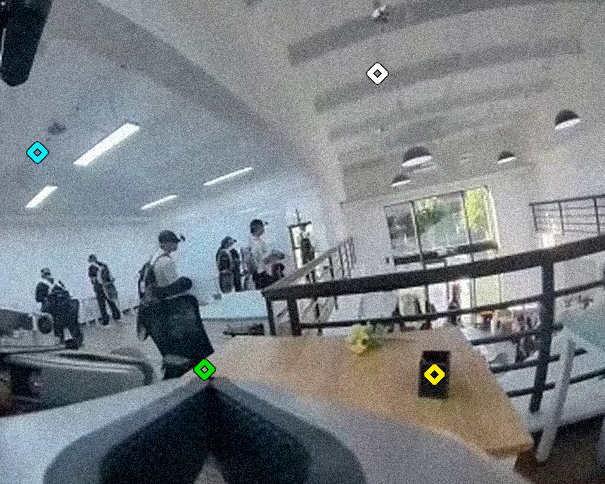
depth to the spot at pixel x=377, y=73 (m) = 4.27
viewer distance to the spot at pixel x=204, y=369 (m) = 1.07
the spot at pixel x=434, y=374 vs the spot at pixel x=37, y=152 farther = spot at pixel x=37, y=152
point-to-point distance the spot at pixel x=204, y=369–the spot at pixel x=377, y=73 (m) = 5.06
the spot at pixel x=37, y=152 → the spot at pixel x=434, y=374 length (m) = 5.16
